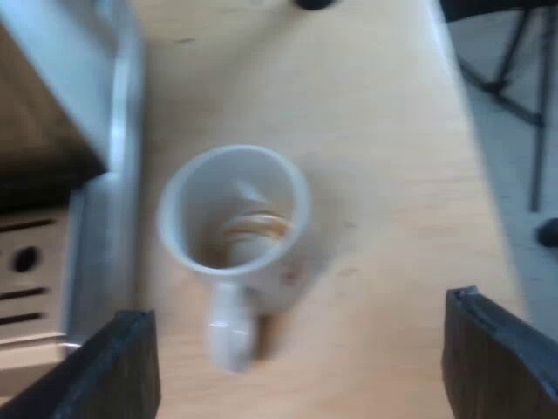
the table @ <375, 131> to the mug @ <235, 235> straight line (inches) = 5.5
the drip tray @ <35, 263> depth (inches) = 13.5
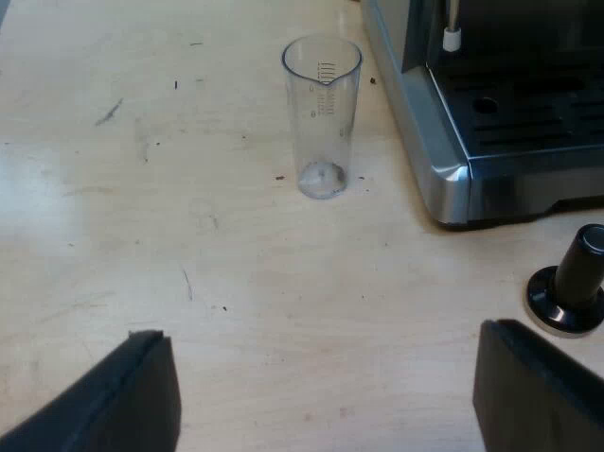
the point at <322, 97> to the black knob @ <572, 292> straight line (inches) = 7.6
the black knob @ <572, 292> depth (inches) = 13.6
